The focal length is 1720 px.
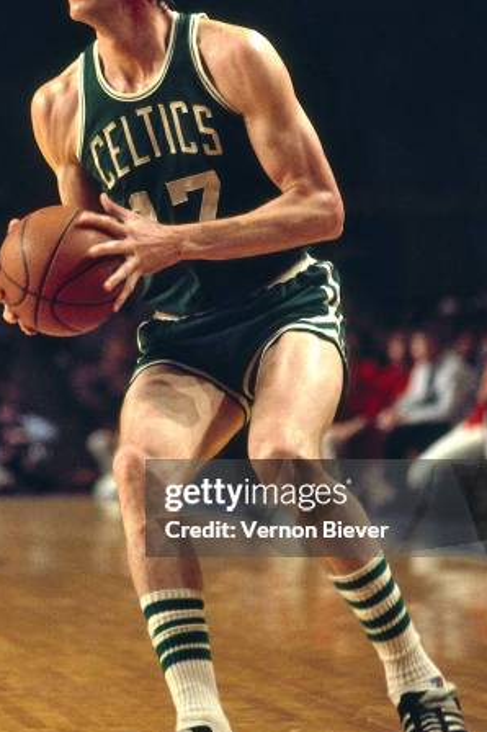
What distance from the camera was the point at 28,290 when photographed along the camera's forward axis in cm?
367

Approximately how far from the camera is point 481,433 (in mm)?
9288

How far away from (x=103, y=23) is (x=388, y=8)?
1148cm

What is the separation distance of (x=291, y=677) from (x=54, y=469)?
9101 mm

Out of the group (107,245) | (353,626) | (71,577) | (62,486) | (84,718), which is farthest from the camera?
(62,486)

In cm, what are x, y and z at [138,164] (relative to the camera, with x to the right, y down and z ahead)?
(-23, -45, 383)

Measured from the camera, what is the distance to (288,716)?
4421 millimetres

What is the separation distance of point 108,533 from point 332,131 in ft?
19.0

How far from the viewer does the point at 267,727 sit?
4248 mm

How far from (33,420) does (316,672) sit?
9.19 metres

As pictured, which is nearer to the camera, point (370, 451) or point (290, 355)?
point (290, 355)

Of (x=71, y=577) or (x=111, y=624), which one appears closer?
(x=111, y=624)

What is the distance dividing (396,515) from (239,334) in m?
6.98

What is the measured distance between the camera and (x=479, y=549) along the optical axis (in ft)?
29.8

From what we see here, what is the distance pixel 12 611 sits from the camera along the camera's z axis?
6691mm

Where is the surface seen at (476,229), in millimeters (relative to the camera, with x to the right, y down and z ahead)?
(2133, -1250, 15800)

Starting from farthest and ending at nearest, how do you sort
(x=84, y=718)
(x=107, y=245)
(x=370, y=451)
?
(x=370, y=451) > (x=84, y=718) > (x=107, y=245)

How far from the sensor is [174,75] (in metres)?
3.80

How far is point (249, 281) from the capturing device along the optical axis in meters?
3.85

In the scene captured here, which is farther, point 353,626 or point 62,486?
point 62,486

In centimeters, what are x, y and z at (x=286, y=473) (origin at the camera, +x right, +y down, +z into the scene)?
(9, 22, 348)

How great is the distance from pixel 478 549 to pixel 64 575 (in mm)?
2346

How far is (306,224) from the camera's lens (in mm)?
3680
